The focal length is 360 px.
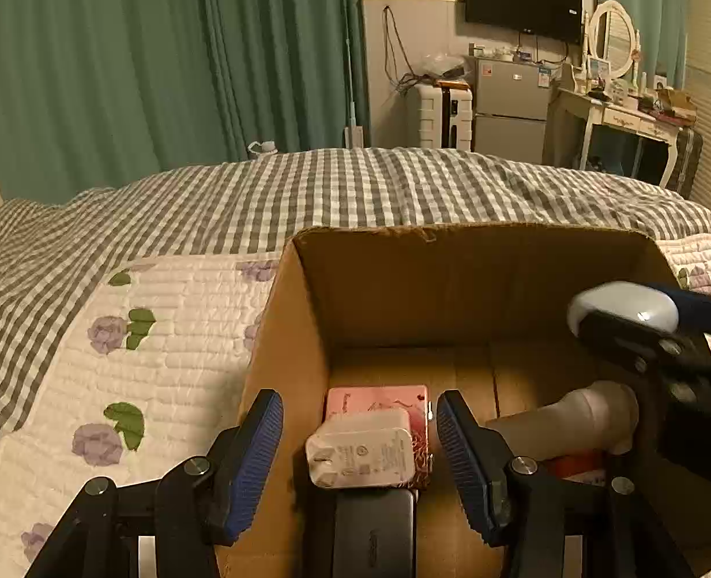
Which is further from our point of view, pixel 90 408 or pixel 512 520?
pixel 90 408

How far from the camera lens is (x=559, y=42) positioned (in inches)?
56.98

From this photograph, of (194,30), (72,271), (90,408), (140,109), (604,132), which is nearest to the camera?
(90,408)

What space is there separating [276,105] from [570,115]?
67.90 inches

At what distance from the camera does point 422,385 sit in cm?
22.9

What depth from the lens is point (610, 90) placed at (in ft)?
4.39

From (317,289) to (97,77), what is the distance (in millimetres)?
1362

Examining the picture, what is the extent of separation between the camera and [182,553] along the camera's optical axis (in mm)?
44

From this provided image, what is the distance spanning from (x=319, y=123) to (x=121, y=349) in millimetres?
2046

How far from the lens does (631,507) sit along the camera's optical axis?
50mm

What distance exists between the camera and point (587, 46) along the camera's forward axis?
135.5 cm

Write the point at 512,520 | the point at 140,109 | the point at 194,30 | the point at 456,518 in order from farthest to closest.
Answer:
1. the point at 194,30
2. the point at 140,109
3. the point at 456,518
4. the point at 512,520

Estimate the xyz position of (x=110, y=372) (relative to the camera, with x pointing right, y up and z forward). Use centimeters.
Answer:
(-20.1, -6.6, 23.4)

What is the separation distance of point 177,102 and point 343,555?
1893 millimetres

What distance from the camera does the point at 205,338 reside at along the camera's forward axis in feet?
0.87

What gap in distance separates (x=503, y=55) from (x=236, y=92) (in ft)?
5.03

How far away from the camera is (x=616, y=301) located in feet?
0.39

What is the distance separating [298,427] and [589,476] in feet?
0.53

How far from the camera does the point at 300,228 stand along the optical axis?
348 millimetres

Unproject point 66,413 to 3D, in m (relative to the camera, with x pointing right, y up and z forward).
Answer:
(-0.227, -0.093, 0.195)

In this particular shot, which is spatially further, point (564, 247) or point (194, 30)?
point (194, 30)

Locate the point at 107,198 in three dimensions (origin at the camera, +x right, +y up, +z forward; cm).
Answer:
(-42.8, 16.2, 49.1)

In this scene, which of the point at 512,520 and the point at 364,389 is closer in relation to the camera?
the point at 512,520
